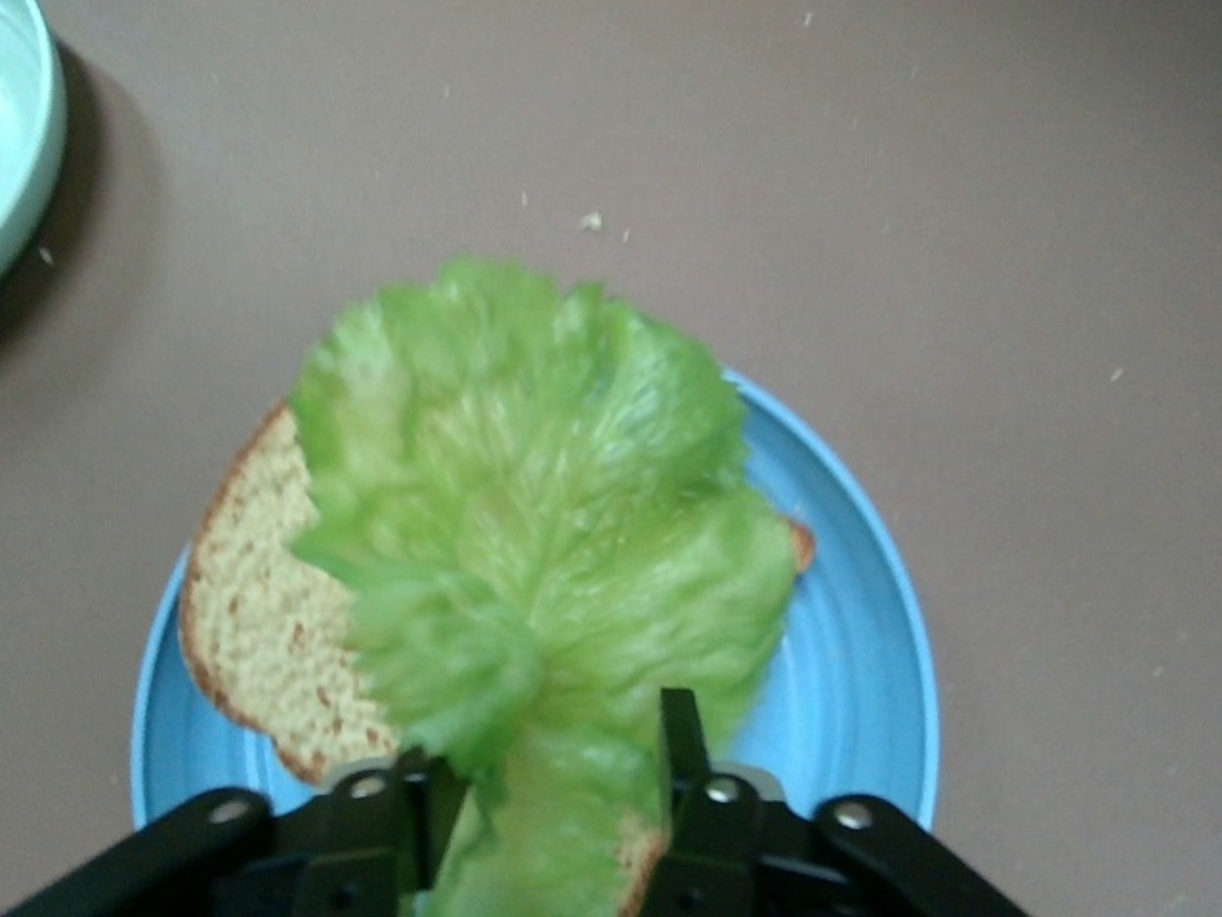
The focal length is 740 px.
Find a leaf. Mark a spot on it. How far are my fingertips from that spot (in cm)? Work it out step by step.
Where the fingertips would meet: at (567, 730), depth: about 16.4 cm
Leaf: at (537, 553), depth: about 15.9 cm
Forward = object depth - fingertip depth = 15.9 - 16.4 = -0.5 cm
Right of the fingertips: about -0.6 cm
Down from the fingertips: about -4.0 cm
Distance = sqrt(forward^2 + right^2 + down^2) = sqrt((-0.5)^2 + (-0.6)^2 + (-4.0)^2) = 4.1 cm
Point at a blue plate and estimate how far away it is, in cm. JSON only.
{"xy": [858, 633], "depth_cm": 19.0}
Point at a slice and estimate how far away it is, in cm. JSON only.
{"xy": [258, 612], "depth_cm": 16.9}
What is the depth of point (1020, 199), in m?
0.24
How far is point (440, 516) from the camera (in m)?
0.16
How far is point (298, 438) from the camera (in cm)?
17.6
